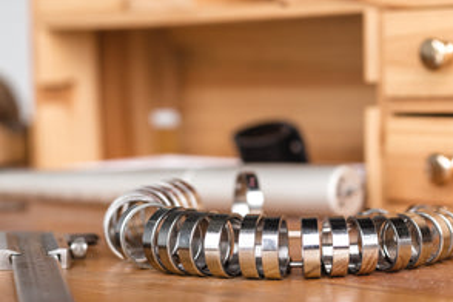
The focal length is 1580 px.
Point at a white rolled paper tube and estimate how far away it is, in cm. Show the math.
Position in the image: (287, 187)
Edge pixels: (182, 176), (364, 191)
Span in the image = sqrt((364 - 182)^2 + (191 - 176)^2) = 183 px
Actual span: about 10.0 cm
Distance = focal length * actual span / span in the image = 1580 * 10.0 / 183 = 86.3 cm
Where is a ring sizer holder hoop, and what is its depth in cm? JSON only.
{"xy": [265, 239], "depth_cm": 71.1}
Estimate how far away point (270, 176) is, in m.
0.878
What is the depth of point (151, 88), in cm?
117.9
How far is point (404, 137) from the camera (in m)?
0.872
